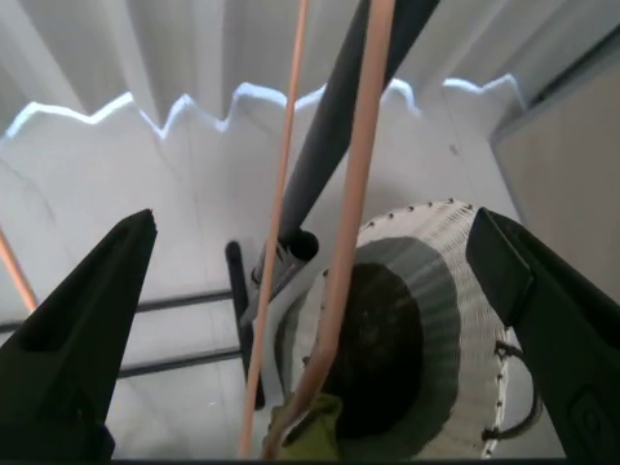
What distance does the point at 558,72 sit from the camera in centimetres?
128.1

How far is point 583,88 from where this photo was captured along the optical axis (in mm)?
1075

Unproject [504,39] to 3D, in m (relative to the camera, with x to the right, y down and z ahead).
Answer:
(0.523, -0.522, 1.153)

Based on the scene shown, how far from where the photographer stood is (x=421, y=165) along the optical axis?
126.9 centimetres

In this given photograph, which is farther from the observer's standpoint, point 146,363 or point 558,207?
point 558,207

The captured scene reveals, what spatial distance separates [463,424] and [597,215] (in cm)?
71.3

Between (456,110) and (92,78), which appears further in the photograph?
(456,110)

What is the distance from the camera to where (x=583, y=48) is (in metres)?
1.194

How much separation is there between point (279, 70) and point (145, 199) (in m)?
0.488

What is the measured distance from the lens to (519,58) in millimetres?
1291

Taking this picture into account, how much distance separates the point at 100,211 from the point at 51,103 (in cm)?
31.5

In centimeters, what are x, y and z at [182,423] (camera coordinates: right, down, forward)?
(-29.4, 44.1, 93.9)

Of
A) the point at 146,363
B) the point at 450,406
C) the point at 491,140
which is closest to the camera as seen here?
the point at 450,406

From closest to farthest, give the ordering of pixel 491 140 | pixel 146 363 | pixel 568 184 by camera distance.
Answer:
pixel 146 363 < pixel 568 184 < pixel 491 140

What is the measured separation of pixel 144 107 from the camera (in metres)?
1.077

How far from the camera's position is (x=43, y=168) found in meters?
1.023

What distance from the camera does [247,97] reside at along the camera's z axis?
3.915 ft

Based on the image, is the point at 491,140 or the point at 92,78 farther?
the point at 491,140

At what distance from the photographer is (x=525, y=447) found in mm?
1095

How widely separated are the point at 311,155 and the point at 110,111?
1065 mm

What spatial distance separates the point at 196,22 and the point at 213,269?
0.568 m

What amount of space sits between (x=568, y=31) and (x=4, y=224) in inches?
61.78

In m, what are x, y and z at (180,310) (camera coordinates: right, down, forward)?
(-0.319, 0.192, 1.002)
